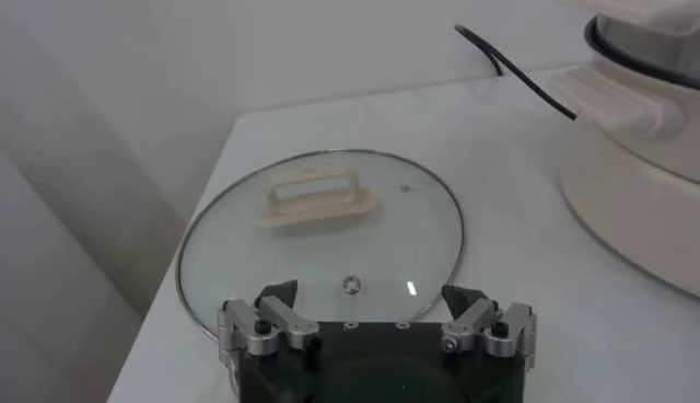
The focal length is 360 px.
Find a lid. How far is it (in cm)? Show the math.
Location: (341, 221)
Endpoints: (180, 250), (463, 228)
Size in the image = sqrt((463 - 180)^2 + (250 - 228)^2) = 284 px
True size ≈ 27.8 cm
Distance = focal length * true size / size in the image = 360 * 27.8 / 284 = 35.2 cm
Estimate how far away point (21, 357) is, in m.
0.482
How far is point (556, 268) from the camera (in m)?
0.296
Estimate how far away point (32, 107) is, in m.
0.579
